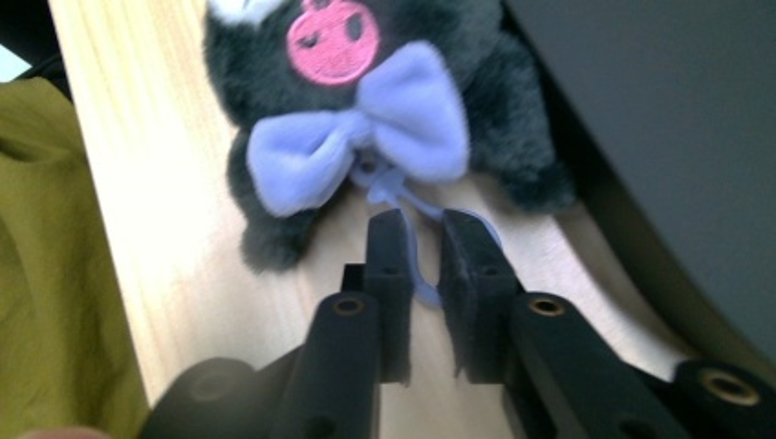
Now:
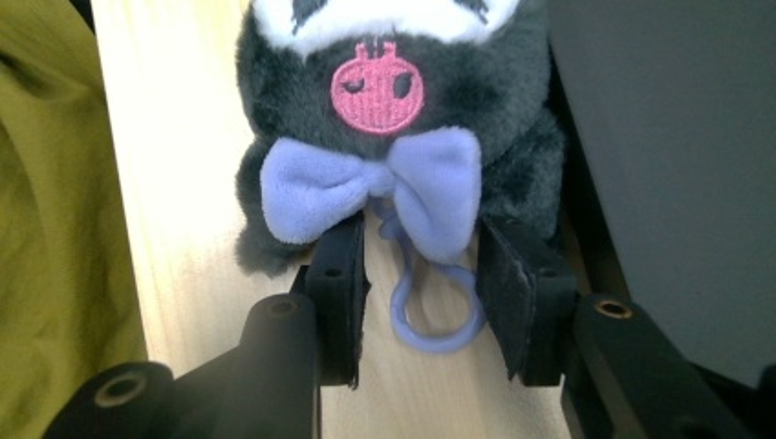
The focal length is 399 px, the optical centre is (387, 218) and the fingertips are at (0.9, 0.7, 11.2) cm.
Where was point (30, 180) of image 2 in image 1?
[14, 241]
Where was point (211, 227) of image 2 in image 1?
[200, 231]
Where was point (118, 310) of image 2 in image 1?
[114, 362]
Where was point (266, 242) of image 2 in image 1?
[267, 232]
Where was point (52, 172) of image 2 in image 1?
[35, 229]
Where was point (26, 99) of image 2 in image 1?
[7, 164]
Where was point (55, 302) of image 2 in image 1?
[46, 364]
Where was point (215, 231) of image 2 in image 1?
[206, 235]
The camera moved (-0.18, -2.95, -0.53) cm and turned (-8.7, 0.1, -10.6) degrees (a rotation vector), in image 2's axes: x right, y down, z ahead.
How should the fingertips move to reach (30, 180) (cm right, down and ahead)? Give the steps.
In image 1: (14, 241)
Lens distortion: small
With the camera's turn undone = (14, 241) rotated by (8.7, -0.1, 10.6) degrees = (15, 110)
Shift in y = 110 - 180 = -70 px
Pixels from centre = 110 - 218 = -108 px
Depth = (focal length · move down - pixels from centre · move ahead) / shift = (399 · (-2.95) - (-108) · (-0.53)) / (-70) = (-1177.05 - 57.24) / (-70) = -1234.29 / (-70) = 17.6 cm
Right of the camera ≈ -15.9 cm
Down from the camera ≈ -1.7 cm
Offset = (right, down, depth) - fingertips = (-15.9, -1.7, 17.6) - (0.9, 0.7, 11.2) = (-16.8, -2.4, 6.4) cm
Is that point where the fingertips would close? no
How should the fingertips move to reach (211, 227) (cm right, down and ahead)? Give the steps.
In image 1: (200, 231)
Lens distortion: small
With the camera's turn undone = (200, 231) rotated by (8.7, -0.1, 10.6) degrees = (203, 135)
Shift in y = 135 - 227 = -92 px
Pixels from centre = 135 - 218 = -83 px
Depth = (focal length · move down - pixels from centre · move ahead) / shift = (399 · (-2.95) - (-83) · (-0.53)) / (-92) = (-1177.05 - 43.99) / (-92) = -1221.04 / (-92) = 13.3 cm
Right of the camera = (x - centre x) · depth / focal length = (211 - 387) · 13.3 / 399 = -5.9 cm
Down from the camera = (y - centre y) · depth / focal length = (227 - 218) · 13.3 / 399 = 0.3 cm
Offset = (right, down, depth) - fingertips = (-5.9, 0.3, 13.3) - (0.9, 0.7, 11.2) = (-6.8, -0.4, 2.1) cm
Is that point where the fingertips would close? no
